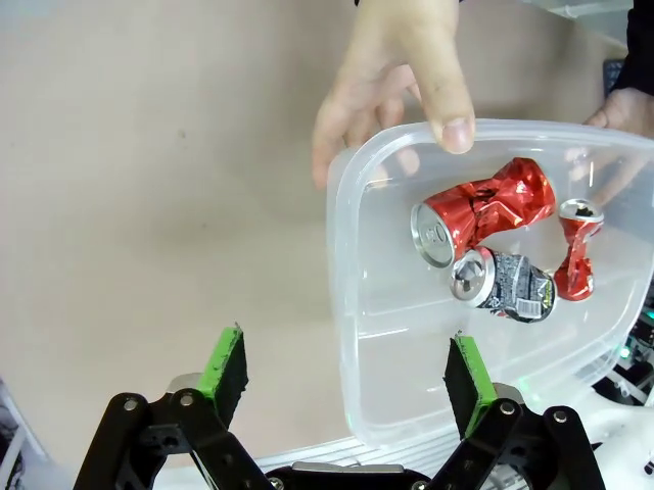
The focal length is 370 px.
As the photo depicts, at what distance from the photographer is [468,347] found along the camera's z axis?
12.3 cm

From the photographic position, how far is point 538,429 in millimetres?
84

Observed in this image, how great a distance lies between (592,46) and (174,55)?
0.58m

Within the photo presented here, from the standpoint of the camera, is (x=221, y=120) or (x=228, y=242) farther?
(x=228, y=242)

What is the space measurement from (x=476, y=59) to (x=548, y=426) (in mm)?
410

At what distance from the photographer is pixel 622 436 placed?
498 mm

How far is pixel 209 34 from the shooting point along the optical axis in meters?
0.29

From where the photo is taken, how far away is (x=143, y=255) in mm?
344

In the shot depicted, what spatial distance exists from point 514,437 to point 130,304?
1.236 ft

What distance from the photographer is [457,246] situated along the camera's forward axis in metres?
0.25

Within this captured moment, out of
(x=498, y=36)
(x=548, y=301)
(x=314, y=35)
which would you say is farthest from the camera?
(x=498, y=36)

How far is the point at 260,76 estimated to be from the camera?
1.051 ft

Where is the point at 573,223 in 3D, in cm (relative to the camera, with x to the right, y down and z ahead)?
(23.2, -2.6, 29.4)

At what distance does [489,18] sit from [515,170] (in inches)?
9.58

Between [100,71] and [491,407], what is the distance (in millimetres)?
385

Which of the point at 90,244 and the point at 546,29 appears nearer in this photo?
the point at 90,244

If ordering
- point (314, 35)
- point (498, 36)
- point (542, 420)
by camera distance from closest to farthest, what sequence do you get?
1. point (542, 420)
2. point (314, 35)
3. point (498, 36)

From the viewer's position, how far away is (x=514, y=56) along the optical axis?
0.38 meters

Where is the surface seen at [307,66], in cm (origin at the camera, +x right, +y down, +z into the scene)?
(-1.9, -17.7, 32.8)

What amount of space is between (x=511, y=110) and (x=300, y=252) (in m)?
0.31

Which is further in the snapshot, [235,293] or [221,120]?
[235,293]

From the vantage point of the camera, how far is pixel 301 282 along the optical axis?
0.40m

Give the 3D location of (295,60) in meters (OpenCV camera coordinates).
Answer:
(-0.030, -0.182, 0.324)
